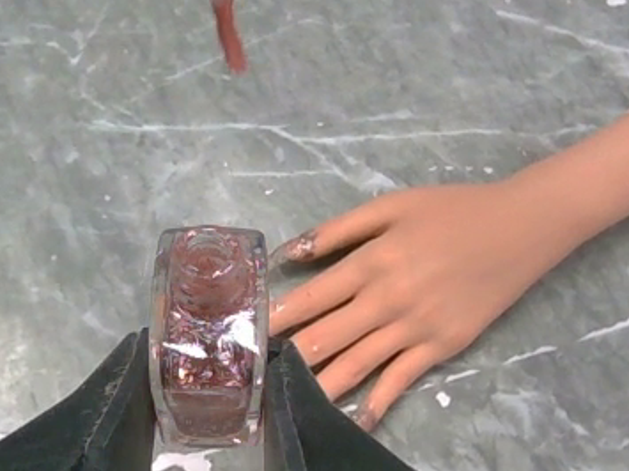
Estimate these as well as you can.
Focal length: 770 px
The distance from the camera to the spot at pixel (332, 365) is 0.375 metres.
From the camera's viewpoint, the closer of the spot at pixel (188, 9) and the spot at pixel (84, 401) is the spot at pixel (84, 401).
The depth at the spot at pixel (544, 362) is 0.394 metres.
The actual distance between the spot at pixel (55, 298) and the spot at pixel (332, 365) is close to 0.153 metres.
